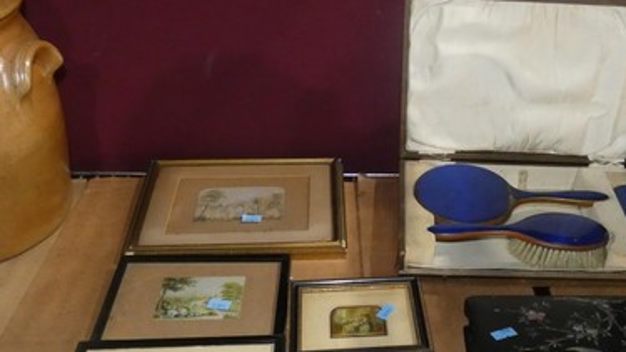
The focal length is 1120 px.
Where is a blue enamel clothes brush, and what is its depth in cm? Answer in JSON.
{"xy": [541, 239], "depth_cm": 120.8}
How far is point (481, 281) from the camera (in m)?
1.250
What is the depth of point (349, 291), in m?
1.208
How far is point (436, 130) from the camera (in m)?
1.309
